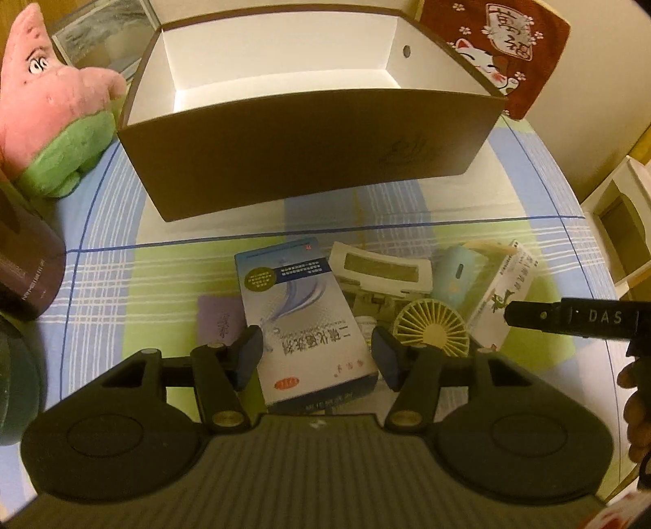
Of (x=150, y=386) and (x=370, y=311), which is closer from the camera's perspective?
(x=150, y=386)

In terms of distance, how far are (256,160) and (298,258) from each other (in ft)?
0.28

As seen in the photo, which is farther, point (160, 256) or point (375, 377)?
point (160, 256)

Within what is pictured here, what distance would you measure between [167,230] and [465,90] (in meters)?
0.35

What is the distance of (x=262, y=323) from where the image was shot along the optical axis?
176 mm

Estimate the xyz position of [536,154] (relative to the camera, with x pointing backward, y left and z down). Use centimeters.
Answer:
(-37.8, -35.6, -17.0)

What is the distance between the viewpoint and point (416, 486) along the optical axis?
1.58 inches

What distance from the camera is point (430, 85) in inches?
13.22

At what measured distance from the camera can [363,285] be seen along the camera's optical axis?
0.746ft

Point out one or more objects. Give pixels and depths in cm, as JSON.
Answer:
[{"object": "yellow fan", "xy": [431, 327], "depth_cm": 20.7}, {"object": "empty brown bin", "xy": [309, 162], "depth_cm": 25.1}, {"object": "table", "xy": [163, 285], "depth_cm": 24.1}, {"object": "blue box", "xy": [303, 325], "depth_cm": 17.4}, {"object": "teal case", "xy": [458, 280], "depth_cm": 23.0}, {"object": "white tray", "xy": [381, 272], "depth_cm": 23.4}]

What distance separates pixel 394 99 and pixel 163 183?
0.20m

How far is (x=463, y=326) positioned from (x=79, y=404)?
234 mm

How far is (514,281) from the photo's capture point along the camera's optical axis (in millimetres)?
239

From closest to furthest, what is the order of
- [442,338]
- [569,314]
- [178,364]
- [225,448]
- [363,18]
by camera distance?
[225,448]
[178,364]
[569,314]
[442,338]
[363,18]

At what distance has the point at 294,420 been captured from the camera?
0.197ft

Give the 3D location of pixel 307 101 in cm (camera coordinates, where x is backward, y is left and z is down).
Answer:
(-19.1, 0.7, -10.8)

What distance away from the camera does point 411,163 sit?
288 millimetres

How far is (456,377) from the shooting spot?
8.6 centimetres
